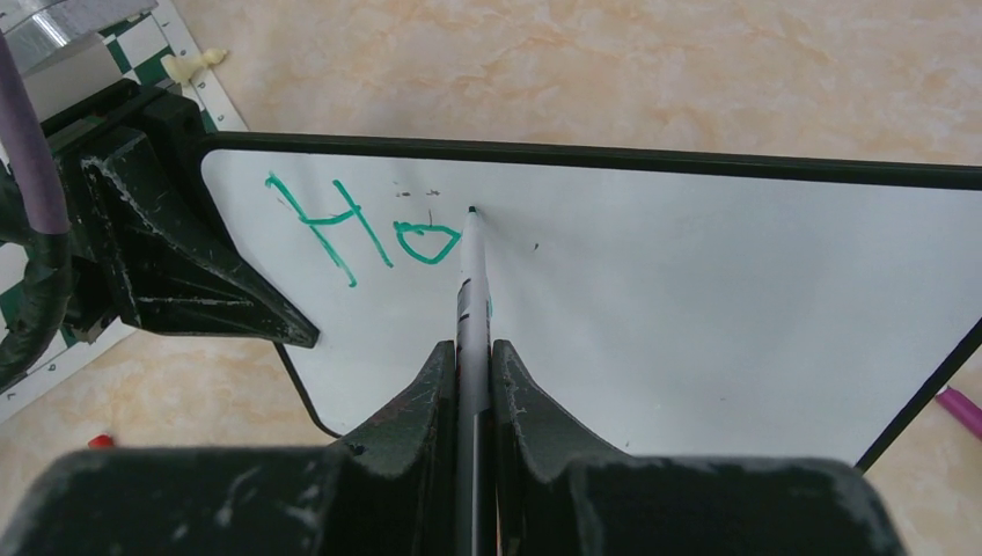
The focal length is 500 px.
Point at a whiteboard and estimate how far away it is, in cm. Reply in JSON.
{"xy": [734, 312], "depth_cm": 20.6}
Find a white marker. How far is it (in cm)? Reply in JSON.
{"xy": [468, 295], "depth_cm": 15.0}
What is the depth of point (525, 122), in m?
0.37
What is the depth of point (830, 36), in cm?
34.9
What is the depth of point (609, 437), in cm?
27.4
